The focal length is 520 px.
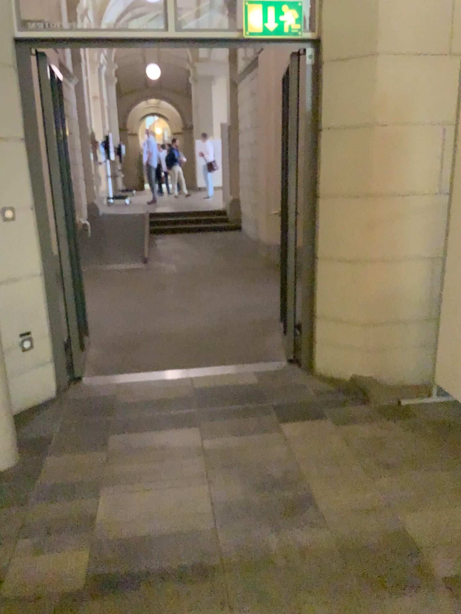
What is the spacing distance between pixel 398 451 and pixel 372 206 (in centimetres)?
145

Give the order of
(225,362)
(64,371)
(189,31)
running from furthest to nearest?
(225,362) → (64,371) → (189,31)

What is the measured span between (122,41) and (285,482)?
2675mm

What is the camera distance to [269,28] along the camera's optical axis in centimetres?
309

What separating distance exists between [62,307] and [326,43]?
7.66 feet

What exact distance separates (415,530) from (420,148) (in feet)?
7.00

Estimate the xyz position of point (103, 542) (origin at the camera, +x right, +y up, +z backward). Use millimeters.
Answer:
(-503, -964, -2064)

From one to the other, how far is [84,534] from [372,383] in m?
2.04

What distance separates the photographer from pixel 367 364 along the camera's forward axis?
344cm

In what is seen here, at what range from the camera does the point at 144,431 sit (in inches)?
114

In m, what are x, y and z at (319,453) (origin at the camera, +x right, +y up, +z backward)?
(0.46, -0.78, -2.65)

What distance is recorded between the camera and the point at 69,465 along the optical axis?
102 inches

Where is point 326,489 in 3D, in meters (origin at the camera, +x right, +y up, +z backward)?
(0.44, -0.86, -2.36)

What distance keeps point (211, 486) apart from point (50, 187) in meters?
2.07

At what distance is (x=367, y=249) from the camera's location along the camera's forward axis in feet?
10.6

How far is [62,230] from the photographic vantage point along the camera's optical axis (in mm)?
3414

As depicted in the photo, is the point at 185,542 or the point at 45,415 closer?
the point at 185,542

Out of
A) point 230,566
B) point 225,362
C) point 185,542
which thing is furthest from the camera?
point 225,362

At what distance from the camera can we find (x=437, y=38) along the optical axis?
295 cm

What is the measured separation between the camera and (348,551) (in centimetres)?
198

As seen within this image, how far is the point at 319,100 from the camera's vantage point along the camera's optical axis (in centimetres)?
322

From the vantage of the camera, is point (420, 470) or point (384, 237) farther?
point (384, 237)
